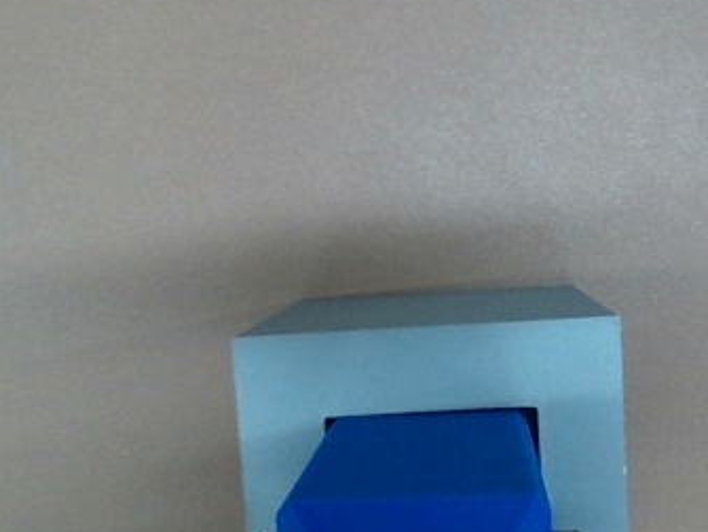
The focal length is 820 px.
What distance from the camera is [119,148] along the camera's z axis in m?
0.278

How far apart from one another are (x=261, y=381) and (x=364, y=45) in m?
0.120

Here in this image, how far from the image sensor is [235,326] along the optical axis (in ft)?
0.913

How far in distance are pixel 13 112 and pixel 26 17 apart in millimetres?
31

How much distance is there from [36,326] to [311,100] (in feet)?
0.386

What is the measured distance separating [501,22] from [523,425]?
139mm

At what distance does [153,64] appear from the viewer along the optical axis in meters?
0.274

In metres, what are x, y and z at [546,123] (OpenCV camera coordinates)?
(0.063, -0.047, 0.260)

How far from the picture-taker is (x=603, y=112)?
0.843 ft

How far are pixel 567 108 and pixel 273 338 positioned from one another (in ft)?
0.411

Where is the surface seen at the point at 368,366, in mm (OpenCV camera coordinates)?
(4, 24, 199)

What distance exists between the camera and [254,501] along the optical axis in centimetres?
20.4

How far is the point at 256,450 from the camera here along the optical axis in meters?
0.203

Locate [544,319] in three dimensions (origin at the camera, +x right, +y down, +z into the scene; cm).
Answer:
(4.7, 1.3, 19.5)

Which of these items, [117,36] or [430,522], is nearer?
[430,522]

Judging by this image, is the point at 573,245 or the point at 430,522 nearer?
the point at 430,522

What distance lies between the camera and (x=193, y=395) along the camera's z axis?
282mm

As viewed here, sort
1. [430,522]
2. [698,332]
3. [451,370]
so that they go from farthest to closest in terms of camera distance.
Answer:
[698,332] > [451,370] > [430,522]

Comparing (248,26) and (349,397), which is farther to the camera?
(248,26)

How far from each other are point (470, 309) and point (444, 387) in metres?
0.033

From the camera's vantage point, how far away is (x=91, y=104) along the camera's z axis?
0.278 meters

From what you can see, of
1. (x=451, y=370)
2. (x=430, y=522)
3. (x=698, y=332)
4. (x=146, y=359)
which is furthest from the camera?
(x=146, y=359)

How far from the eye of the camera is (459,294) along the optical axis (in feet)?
0.852
